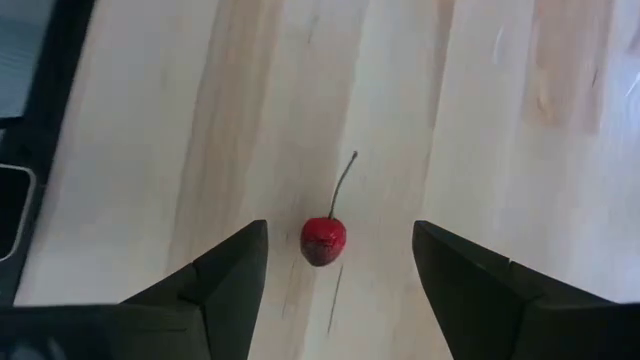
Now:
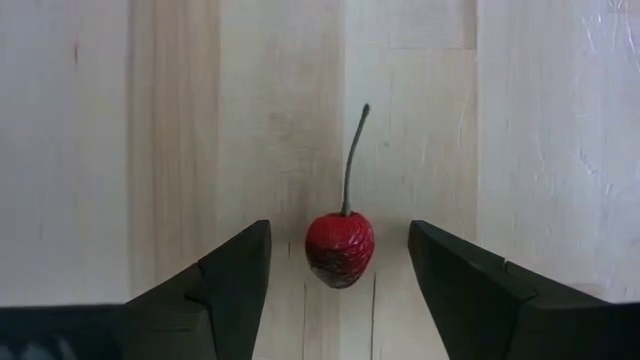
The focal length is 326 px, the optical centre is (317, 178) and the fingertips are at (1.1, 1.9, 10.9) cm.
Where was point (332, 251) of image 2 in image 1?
[317, 241]
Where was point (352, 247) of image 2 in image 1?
[331, 240]
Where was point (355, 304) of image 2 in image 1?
[326, 278]
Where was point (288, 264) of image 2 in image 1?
[285, 247]
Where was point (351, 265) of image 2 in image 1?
[329, 252]
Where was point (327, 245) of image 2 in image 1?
[314, 237]
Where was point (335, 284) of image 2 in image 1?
[316, 263]
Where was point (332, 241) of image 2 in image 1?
[318, 235]
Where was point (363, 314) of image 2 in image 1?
[331, 286]
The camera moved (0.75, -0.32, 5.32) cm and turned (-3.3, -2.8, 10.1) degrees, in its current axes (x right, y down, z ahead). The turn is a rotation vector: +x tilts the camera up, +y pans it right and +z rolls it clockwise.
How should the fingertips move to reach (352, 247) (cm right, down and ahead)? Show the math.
Same point in image 1: (331, 240)
Lens distortion: small
Corrected for the turn = (331, 240) rotated by (3.3, 2.8, -10.1) degrees = (356, 216)
Disparity in y = 216 - 247 = -31 px
Pixels from centre = 216 - 178 = 38 px
Depth = (focal length * move down - pixels from centre * move ahead) / disparity = (326 * (-0.32) - 38 * 5.32) / (-31) = (-104.32 - 202.16) / (-31) = -306.48 / (-31) = 9.9 cm
Right of the camera = (x - centre x) * depth / focal length = (352 - 317) * 9.9 / 326 = 1.1 cm
Down from the camera = (y - centre y) * depth / focal length = (247 - 178) * 9.9 / 326 = 2.1 cm
Offset = (right, down, depth) - fingertips = (1.1, 2.1, 9.9) - (1.1, 1.9, 10.9) = (0.0, 0.2, -1.0) cm
Between the fingers? yes
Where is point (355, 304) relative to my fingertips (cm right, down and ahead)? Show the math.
Same point in image 1: (326, 278)
Lens distortion: small
Corrected for the turn = (326, 278) rotated by (3.3, 2.8, -10.1) degrees = (357, 254)
Disparity in y = 254 - 304 = -50 px
Pixels from centre = 254 - 178 = 76 px
Depth = (focal length * move down - pixels from centre * move ahead) / disparity = (326 * (-0.32) - 76 * 5.32) / (-50) = (-104.32 - 404.32) / (-50) = -508.64 / (-50) = 10.2 cm
Right of the camera = (x - centre x) * depth / focal length = (355 - 317) * 10.2 / 326 = 1.2 cm
Down from the camera = (y - centre y) * depth / focal length = (304 - 178) * 10.2 / 326 = 3.9 cm
Offset = (right, down, depth) - fingertips = (1.2, 3.9, 10.2) - (1.1, 1.9, 10.9) = (0.1, 2.0, -0.7) cm
Between the fingers? maybe
